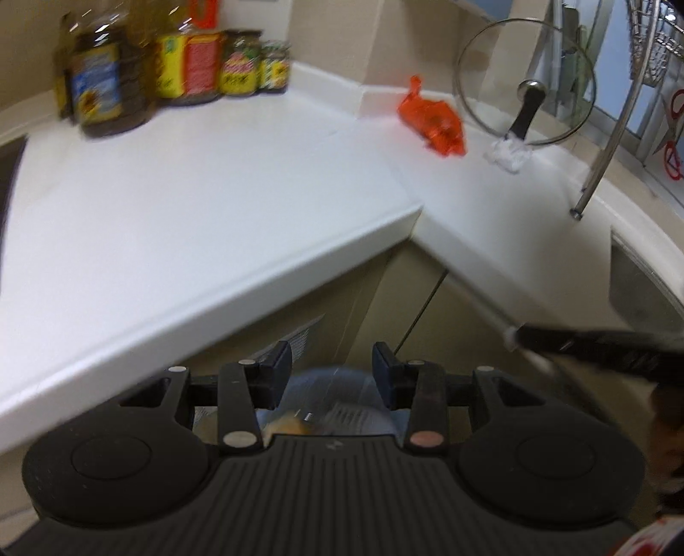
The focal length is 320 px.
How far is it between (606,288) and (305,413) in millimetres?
431

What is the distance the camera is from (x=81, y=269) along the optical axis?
17.8cm

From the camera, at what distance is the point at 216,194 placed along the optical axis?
265 mm

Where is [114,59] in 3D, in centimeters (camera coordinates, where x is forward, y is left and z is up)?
(25.5, 26.5, 25.4)

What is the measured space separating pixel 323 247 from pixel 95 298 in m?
0.17

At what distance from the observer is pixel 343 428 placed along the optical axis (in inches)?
14.89

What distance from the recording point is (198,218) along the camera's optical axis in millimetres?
239

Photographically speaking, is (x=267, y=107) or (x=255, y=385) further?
(x=267, y=107)

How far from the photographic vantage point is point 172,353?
0.18 metres

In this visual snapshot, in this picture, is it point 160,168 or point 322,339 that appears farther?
point 322,339

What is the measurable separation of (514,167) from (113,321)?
0.57 m

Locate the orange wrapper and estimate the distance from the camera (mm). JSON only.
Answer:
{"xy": [432, 118], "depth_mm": 445}

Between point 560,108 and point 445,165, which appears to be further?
point 560,108

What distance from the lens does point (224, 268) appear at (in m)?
0.21

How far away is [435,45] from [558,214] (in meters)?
0.38

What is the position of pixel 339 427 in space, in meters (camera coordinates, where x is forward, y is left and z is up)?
(0.380, -0.007, -0.203)

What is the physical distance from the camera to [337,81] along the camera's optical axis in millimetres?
461

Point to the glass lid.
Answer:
[526,81]

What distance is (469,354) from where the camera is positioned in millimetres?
359
